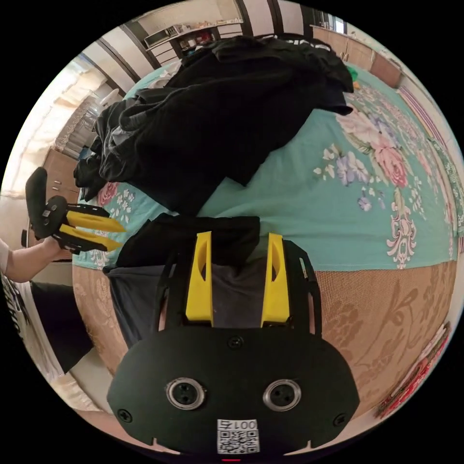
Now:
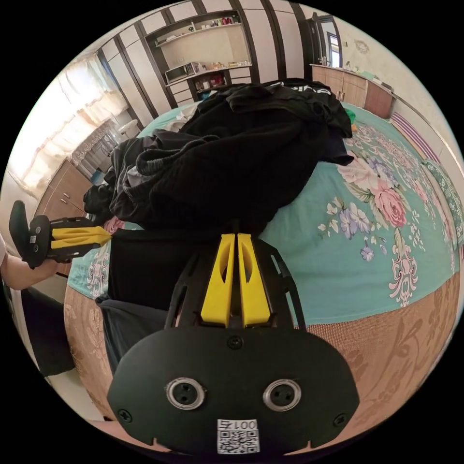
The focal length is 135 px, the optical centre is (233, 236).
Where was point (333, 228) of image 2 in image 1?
[329, 173]
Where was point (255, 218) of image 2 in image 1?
[246, 160]
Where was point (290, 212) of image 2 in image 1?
[283, 155]
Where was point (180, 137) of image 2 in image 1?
[163, 92]
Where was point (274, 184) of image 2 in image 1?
[265, 126]
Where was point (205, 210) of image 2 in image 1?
[192, 154]
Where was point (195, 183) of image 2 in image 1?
[179, 127]
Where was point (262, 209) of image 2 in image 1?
[252, 151]
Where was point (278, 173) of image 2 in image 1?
[269, 116]
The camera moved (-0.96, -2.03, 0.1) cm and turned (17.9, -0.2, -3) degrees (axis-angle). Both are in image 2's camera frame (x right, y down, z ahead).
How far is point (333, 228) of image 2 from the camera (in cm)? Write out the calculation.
In image 1: (329, 173)
Lens distortion: too large to triangulate
Depth by eye ~ 18.0 cm
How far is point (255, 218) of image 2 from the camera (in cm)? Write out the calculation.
In image 1: (246, 160)
Lens distortion: too large to triangulate
Depth by eye ~ 19.3 cm
